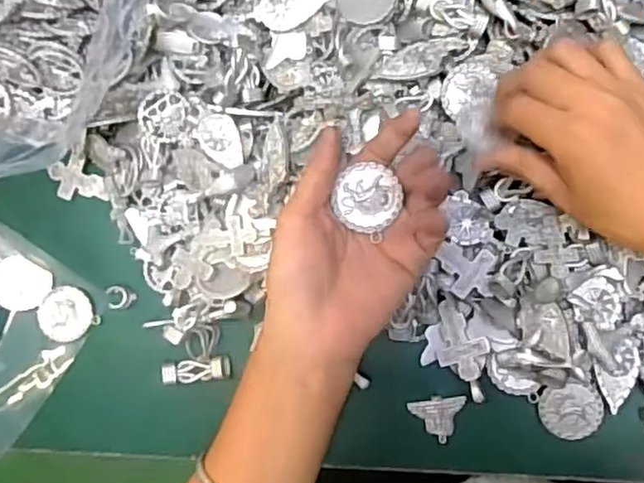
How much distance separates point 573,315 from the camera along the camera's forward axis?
0.38 meters

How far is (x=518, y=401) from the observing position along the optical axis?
390 millimetres

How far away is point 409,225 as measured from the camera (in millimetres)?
330

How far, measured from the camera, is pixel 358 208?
338mm

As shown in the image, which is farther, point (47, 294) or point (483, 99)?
point (47, 294)

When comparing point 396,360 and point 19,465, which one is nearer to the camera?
point 396,360

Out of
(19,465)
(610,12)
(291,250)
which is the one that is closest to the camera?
(291,250)

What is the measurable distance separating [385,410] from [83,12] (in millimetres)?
319

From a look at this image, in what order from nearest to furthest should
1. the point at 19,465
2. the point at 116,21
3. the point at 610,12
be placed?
the point at 610,12 → the point at 116,21 → the point at 19,465

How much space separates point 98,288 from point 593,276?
32.3cm

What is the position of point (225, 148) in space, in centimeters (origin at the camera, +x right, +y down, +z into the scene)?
(-6.2, -6.0, 40.8)

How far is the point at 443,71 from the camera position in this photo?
388 mm

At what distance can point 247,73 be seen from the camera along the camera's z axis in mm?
404

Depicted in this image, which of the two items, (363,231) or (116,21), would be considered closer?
(363,231)

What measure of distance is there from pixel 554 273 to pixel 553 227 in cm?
2.8

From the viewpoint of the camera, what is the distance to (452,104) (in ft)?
1.26

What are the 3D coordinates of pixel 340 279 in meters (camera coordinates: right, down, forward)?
(0.010, 0.020, 0.329)

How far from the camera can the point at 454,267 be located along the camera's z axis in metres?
0.38

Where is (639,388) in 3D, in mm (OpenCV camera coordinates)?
(194, 90, 381)

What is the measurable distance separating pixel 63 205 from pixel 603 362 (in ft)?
1.21

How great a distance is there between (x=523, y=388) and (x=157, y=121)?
290 mm

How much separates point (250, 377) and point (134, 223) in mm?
163

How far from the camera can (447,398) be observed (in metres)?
0.40
